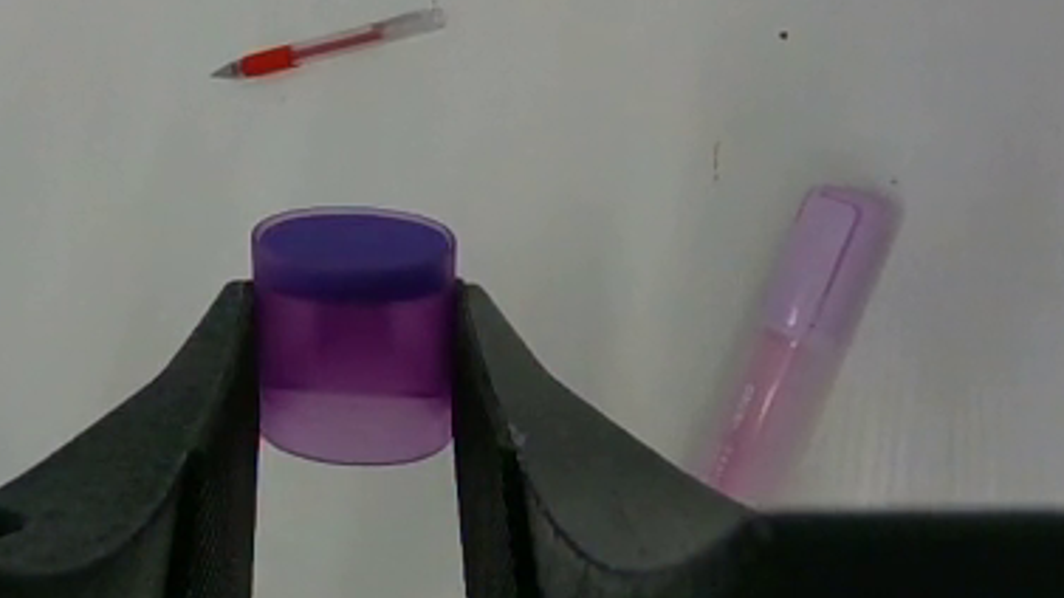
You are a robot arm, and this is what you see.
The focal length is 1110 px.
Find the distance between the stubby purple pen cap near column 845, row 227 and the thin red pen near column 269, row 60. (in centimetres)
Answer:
28 centimetres
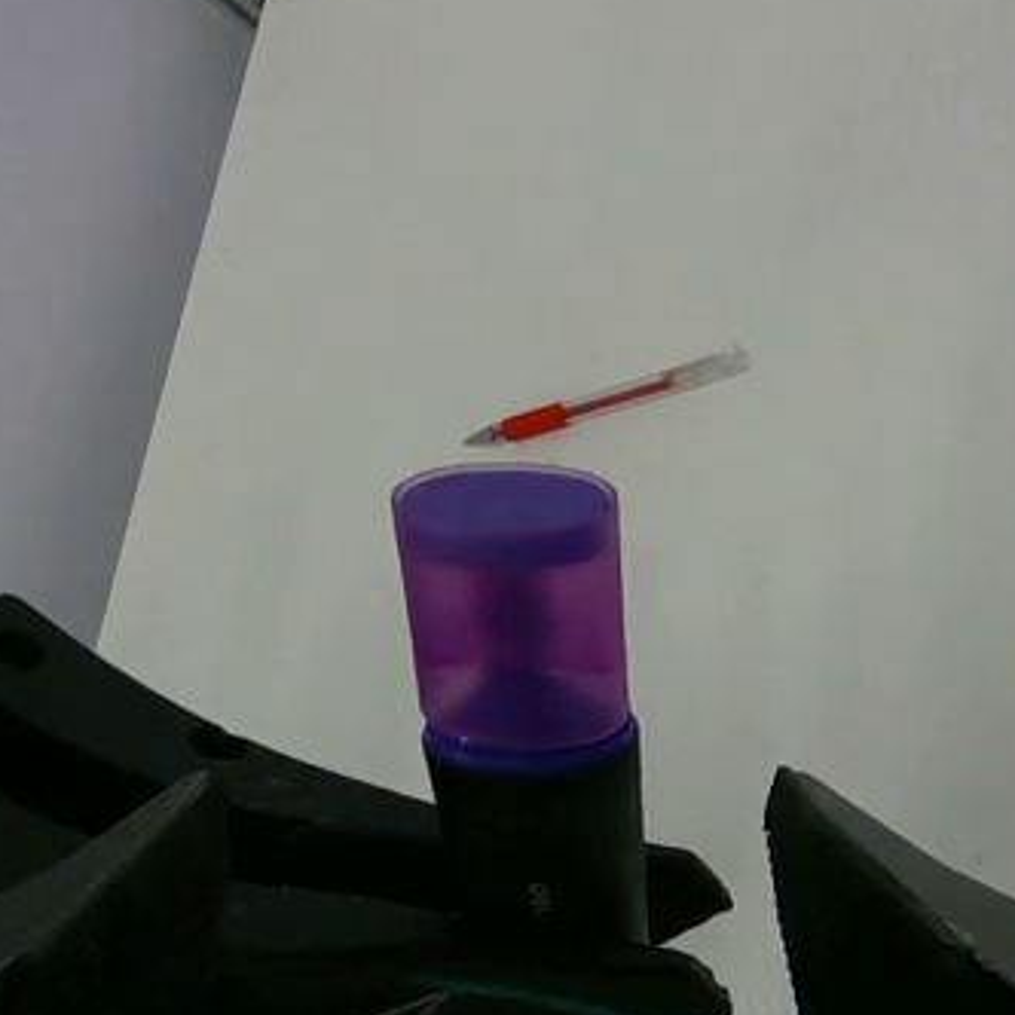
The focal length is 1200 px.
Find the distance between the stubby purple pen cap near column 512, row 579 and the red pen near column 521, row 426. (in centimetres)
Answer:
38 centimetres
